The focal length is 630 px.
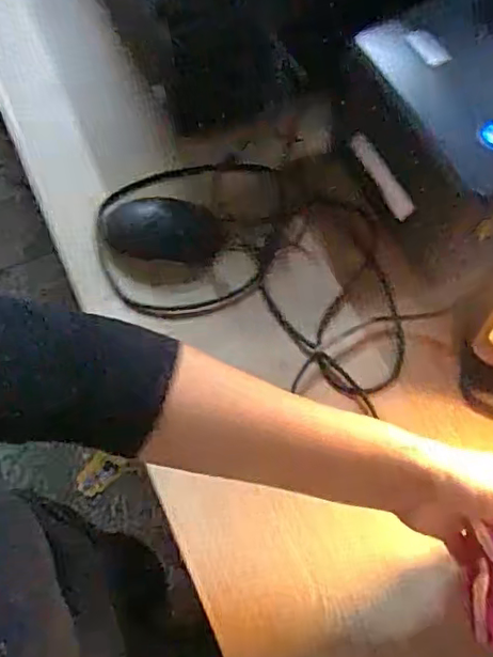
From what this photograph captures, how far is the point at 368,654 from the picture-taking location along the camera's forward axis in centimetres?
49.4

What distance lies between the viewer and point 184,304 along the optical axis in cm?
58.9

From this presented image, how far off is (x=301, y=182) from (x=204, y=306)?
6.26 inches

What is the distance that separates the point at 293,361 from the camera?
0.564 metres

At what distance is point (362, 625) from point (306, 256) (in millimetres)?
319

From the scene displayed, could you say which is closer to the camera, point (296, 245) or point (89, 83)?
point (296, 245)

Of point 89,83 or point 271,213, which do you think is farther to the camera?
point 89,83

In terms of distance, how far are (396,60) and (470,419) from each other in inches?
12.41

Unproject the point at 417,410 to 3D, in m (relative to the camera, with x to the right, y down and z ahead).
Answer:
(0.153, 0.072, 0.557)

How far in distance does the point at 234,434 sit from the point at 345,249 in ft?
0.862

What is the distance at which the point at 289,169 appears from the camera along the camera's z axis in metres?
0.623

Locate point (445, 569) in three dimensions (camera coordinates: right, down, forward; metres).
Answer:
(0.159, 0.191, 0.503)

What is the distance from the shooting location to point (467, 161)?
1.763 ft

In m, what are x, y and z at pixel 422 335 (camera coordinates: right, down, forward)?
(0.161, 0.006, 0.568)

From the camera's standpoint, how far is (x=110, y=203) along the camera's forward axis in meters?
0.615

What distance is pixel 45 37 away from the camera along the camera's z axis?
0.723 m

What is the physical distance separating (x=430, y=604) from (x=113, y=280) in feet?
1.267

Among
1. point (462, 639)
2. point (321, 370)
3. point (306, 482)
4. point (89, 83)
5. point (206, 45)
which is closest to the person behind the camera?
point (306, 482)

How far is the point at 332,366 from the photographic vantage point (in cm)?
56.5

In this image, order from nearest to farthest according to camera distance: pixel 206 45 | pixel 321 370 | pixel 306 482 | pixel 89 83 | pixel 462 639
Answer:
1. pixel 306 482
2. pixel 462 639
3. pixel 321 370
4. pixel 206 45
5. pixel 89 83

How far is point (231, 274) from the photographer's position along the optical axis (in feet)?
1.965

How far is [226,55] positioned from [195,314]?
27.0cm
